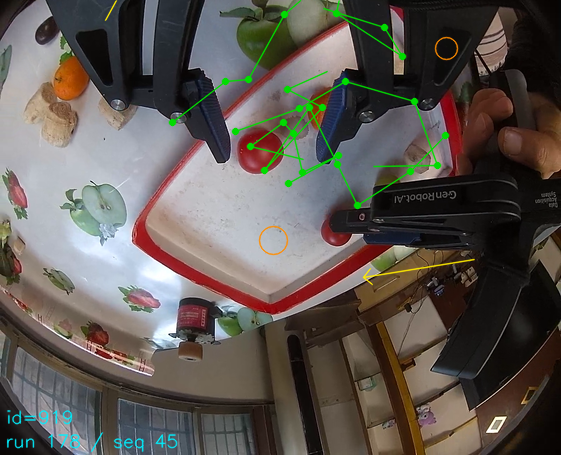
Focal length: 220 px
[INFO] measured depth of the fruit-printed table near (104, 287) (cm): 25.1
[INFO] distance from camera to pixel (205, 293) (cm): 27.9
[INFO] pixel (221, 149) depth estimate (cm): 10.5
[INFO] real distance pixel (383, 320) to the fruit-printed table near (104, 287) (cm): 205.7
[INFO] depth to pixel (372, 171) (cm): 18.6
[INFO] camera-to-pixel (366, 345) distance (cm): 155.2
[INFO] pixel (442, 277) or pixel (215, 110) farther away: pixel (442, 277)
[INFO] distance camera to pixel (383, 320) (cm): 162.7
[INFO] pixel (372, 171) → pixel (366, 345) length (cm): 197.6
